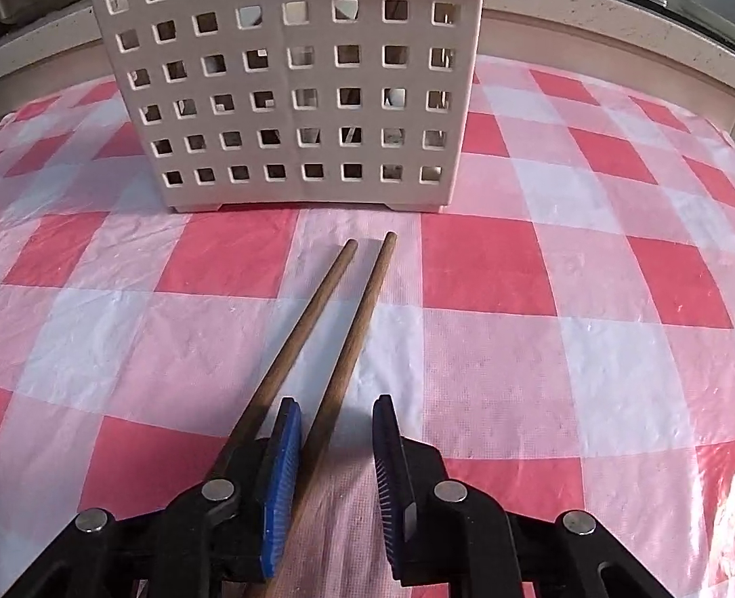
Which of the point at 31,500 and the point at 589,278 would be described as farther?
the point at 589,278

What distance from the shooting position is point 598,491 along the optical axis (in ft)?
0.369

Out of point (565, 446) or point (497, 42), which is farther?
point (497, 42)

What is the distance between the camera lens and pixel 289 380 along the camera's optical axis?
13.7 centimetres

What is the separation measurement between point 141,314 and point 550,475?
16.5 cm

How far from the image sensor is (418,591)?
0.096 meters

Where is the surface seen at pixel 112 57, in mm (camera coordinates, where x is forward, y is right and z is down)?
(122, -99, -97)

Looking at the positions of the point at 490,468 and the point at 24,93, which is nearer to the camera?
the point at 490,468

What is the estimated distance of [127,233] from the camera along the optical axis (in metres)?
0.186

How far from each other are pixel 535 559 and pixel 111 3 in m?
0.209

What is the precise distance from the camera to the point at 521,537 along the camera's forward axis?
7.0 centimetres

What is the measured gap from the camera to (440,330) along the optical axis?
0.496ft

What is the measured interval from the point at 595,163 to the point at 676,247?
77 millimetres

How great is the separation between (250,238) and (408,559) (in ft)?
0.493

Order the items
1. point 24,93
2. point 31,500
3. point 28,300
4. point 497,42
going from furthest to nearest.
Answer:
1. point 24,93
2. point 497,42
3. point 28,300
4. point 31,500

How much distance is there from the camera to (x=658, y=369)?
0.459 ft

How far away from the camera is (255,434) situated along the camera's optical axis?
12.5 centimetres

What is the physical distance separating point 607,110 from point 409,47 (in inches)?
10.32

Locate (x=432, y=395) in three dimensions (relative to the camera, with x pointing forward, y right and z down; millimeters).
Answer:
(135, 22, 32)

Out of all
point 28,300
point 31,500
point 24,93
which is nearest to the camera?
point 31,500

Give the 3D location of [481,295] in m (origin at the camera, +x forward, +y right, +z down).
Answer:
(0.162, 0.045, -0.001)

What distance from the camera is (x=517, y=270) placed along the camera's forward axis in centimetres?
17.1
